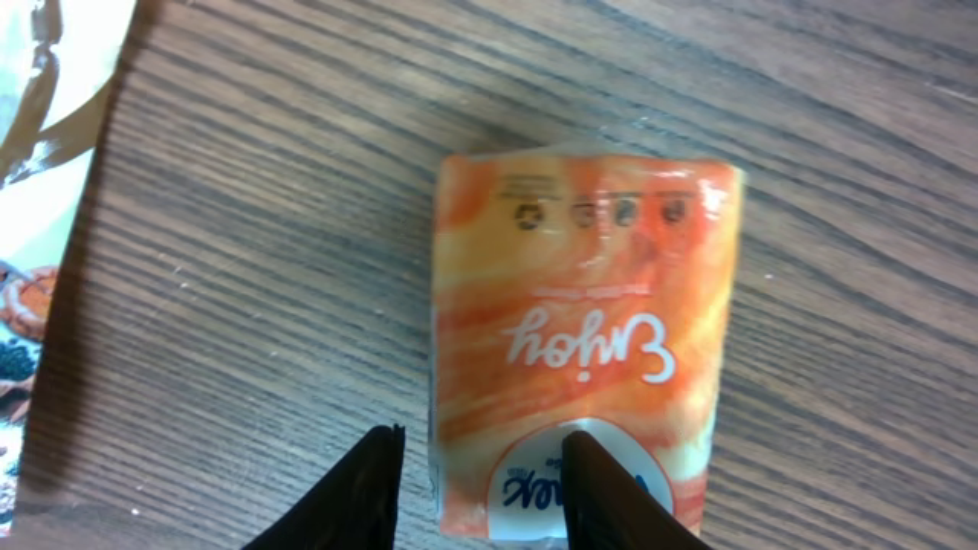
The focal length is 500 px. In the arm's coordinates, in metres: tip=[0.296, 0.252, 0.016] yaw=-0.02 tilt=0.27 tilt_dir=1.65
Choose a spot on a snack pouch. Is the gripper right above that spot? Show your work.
Snack pouch: pixel (586, 242)
Going straight down, the gripper lands at: (483, 455)
Gap right in the image ≈ 0.017 m
Gap up in the image ≈ 0.041 m
Image right, in the arm's axes = (cos(yaw), sin(yaw)) = (cos(-0.02), sin(-0.02)) = (1.000, -0.020)
Image up, in the arm's axes = (-sin(yaw), cos(yaw)) = (0.020, 1.000)
Move = gap right × image right + gap up × image up = 0.017 × (1.000, -0.020) + 0.041 × (0.020, 1.000) = (0.018, 0.041) m
New position = tip + move = (0.296, 0.252) + (0.018, 0.041) = (0.314, 0.293) m
Distance to move = √(0.018² + 0.041²) = 0.045 m
Lined up (within 0.02 m)? 0.045 ≥ 0.02, so no
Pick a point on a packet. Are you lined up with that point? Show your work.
Packet: pixel (63, 35)
Going straight down, the gripper lands at: (483, 455)
Gap right in the image ≈ -0.085 m
Gap up in the image ≈ 0.080 m
Image right, in the arm's axes = (cos(yaw), sin(yaw)) = (cos(-0.02), sin(-0.02)) = (1.000, -0.020)
Image up, in the arm's axes = (-sin(yaw), cos(yaw)) = (0.020, 1.000)
Move = gap right × image right + gap up × image up = -0.085 × (1.000, -0.020) + 0.080 × (0.020, 1.000) = (-0.083, 0.082) m
New position = tip + move = (0.296, 0.252) + (-0.083, 0.082) = (0.213, 0.334) m
Distance to move = √((-0.083)² + 0.082²) = 0.117 m
Lined up (within 0.02 m)? 0.117 ≥ 0.02, so no
